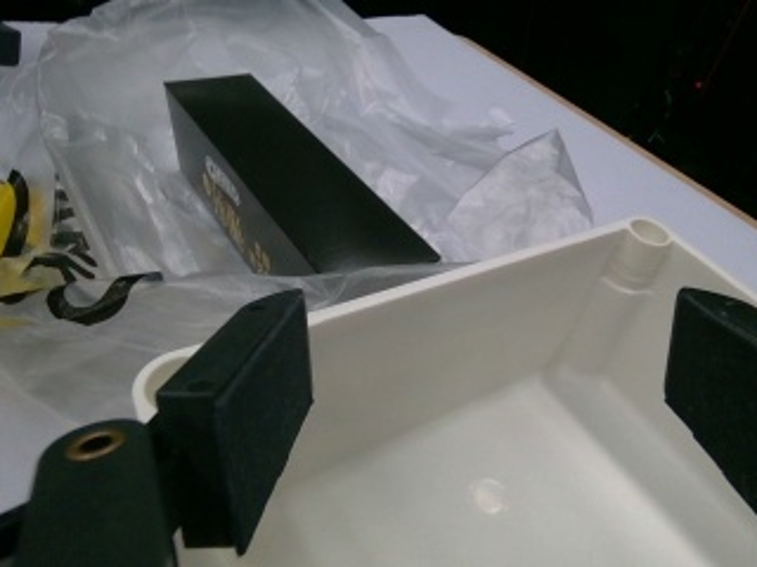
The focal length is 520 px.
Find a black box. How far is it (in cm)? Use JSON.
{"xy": [306, 220], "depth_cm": 20.6}
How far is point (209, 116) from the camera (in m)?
0.25
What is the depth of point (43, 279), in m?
0.19
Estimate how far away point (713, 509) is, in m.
0.21
